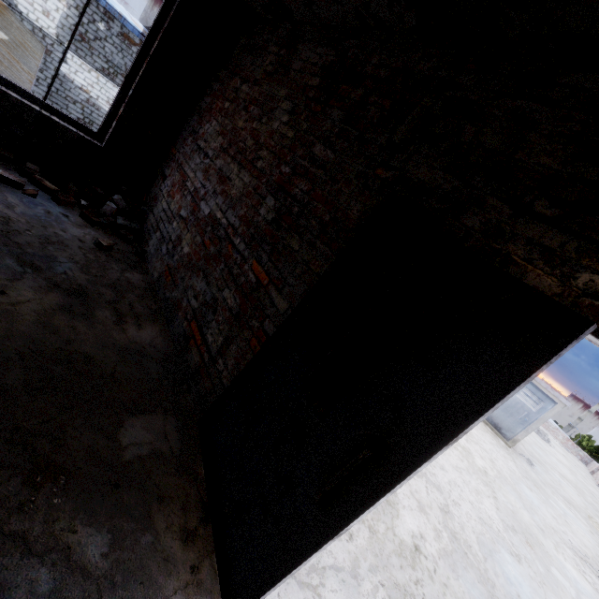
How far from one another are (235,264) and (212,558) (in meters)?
2.04

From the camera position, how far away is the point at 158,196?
4234 mm

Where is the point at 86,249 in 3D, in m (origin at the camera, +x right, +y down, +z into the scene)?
(-2.31, -0.54, 3.26)

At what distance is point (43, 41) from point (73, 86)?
203cm

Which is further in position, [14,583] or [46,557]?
[46,557]

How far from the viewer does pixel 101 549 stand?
1.46 metres

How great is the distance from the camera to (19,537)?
4.31ft

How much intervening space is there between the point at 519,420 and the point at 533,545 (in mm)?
6015

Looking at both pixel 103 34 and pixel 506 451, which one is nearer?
pixel 506 451

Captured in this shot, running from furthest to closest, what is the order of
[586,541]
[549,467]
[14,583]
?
[549,467] → [586,541] → [14,583]

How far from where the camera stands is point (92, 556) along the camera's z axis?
4.66ft

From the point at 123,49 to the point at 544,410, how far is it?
2664 cm

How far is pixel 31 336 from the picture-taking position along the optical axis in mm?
2072

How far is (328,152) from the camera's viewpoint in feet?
7.55

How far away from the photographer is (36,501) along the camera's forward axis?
56.7 inches

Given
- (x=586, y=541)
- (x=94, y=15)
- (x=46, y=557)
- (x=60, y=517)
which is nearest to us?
(x=46, y=557)

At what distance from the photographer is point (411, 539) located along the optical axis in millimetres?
3037

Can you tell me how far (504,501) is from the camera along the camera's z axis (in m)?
5.71

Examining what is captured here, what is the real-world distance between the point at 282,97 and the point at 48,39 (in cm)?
2173

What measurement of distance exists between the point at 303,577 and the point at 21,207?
165 inches

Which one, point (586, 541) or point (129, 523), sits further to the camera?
point (586, 541)

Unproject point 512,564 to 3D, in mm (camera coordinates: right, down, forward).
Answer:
(2837, 3535, 3990)

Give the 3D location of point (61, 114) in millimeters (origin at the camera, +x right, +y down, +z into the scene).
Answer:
(-2978, -2311, 3744)
